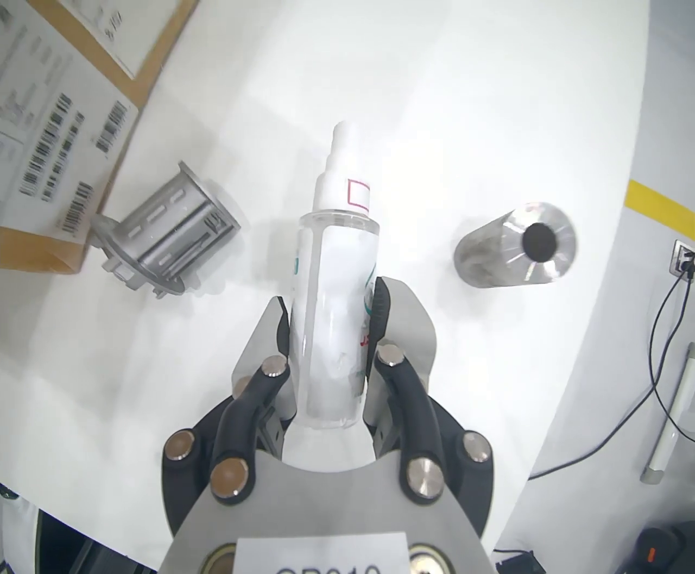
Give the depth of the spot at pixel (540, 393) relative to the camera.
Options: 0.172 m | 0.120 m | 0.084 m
0.172 m
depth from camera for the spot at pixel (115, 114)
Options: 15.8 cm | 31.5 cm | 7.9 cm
15.8 cm
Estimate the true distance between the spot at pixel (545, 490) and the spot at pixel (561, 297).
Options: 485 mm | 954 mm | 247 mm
954 mm
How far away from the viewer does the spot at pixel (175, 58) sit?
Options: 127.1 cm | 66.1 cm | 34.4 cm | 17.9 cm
17.9 cm
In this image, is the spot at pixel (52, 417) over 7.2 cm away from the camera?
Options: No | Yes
Yes
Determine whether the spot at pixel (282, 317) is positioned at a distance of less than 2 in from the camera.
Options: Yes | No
No
